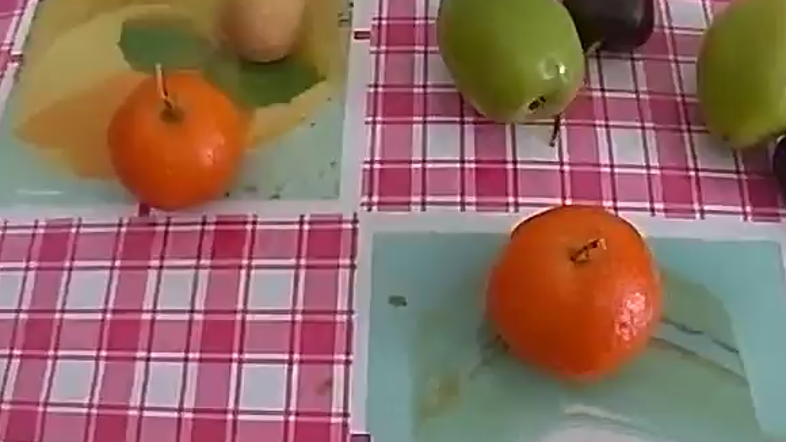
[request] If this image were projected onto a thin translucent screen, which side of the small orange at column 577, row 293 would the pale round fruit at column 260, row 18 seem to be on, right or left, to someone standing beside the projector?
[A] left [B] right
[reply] A
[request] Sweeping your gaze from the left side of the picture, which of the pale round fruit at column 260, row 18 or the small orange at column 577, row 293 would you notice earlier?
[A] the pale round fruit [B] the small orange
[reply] A
